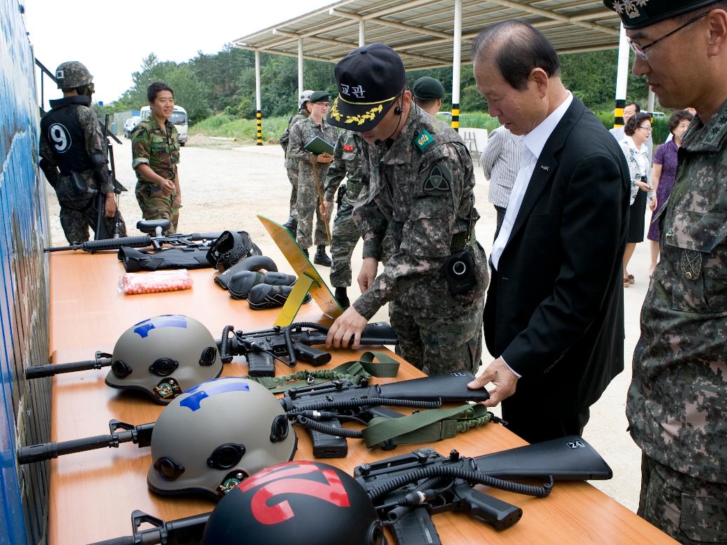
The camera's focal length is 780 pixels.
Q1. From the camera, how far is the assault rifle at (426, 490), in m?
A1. 1.30 metres

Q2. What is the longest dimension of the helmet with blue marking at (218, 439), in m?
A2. 0.26 metres

